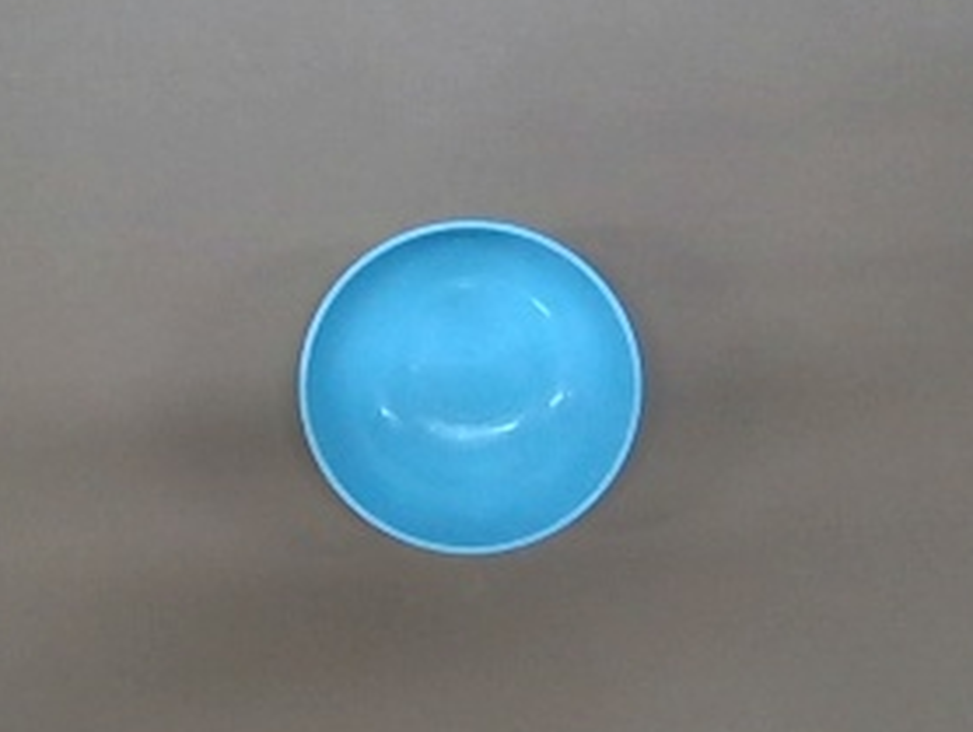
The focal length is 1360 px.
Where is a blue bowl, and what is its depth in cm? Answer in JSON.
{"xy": [467, 355], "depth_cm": 56.8}
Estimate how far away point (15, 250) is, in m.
0.573
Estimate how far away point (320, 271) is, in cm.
57.5
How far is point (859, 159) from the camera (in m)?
0.567
